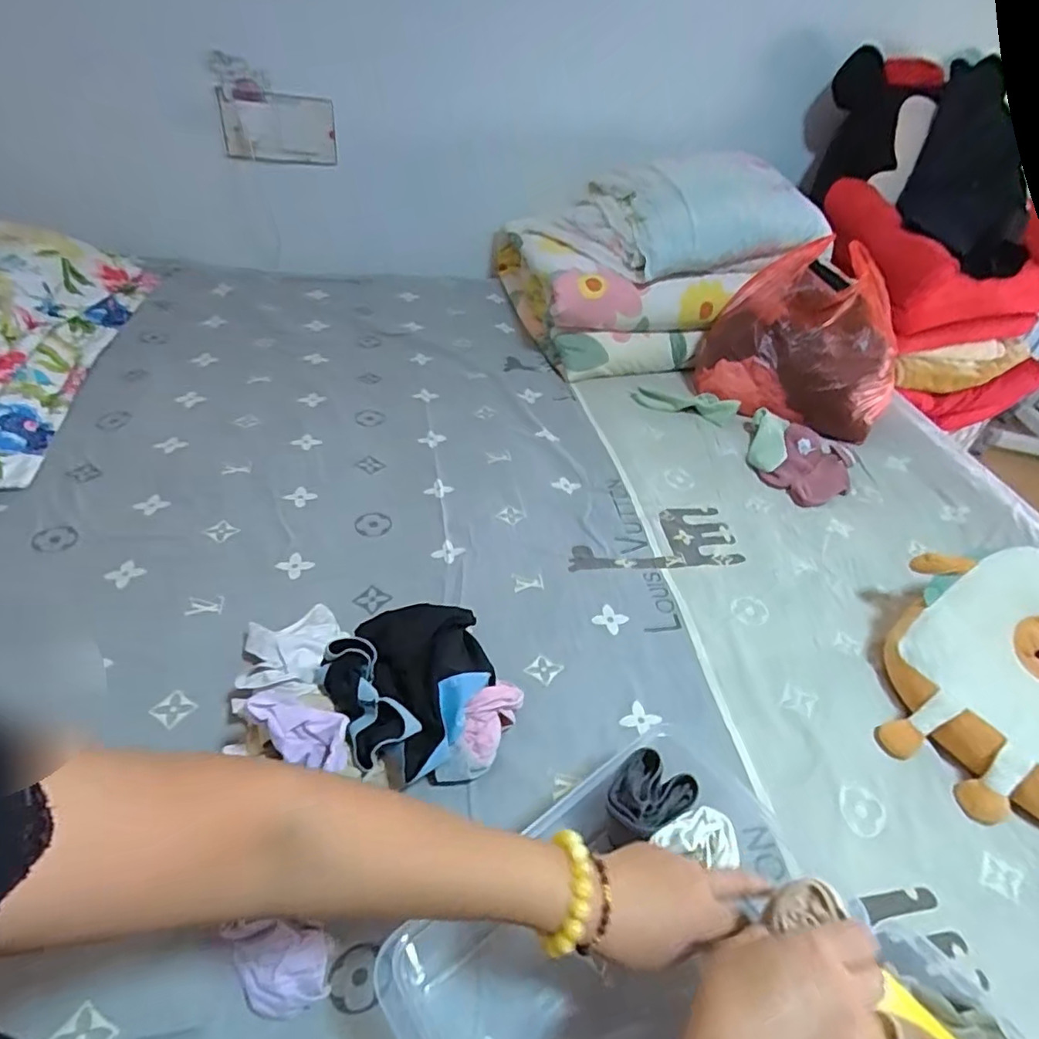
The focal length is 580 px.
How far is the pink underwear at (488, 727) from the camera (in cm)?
63.5
